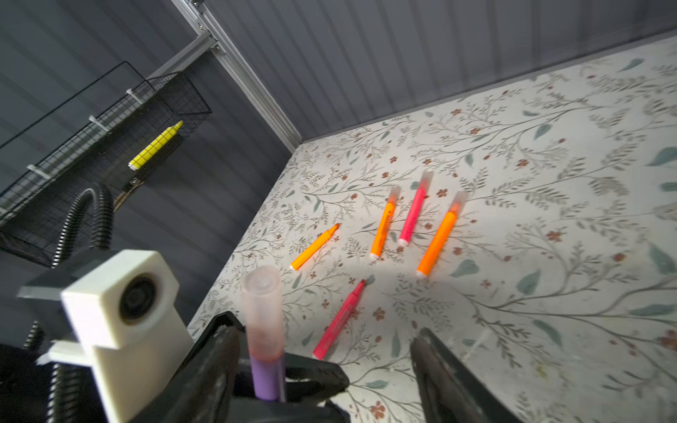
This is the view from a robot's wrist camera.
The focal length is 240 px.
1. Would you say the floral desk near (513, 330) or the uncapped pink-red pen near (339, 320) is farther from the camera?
The uncapped pink-red pen.
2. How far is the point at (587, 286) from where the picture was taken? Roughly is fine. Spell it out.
Twenty-two centimetres.
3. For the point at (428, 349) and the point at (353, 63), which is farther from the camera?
The point at (353, 63).
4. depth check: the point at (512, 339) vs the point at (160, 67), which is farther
The point at (160, 67).
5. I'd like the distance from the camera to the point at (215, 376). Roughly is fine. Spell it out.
Seven centimetres.
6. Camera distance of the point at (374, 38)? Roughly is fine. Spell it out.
Fifty-two centimetres.
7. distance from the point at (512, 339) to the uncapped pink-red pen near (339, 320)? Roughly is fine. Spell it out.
Twenty centimetres.
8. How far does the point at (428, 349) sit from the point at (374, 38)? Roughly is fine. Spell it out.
Fifty-nine centimetres.
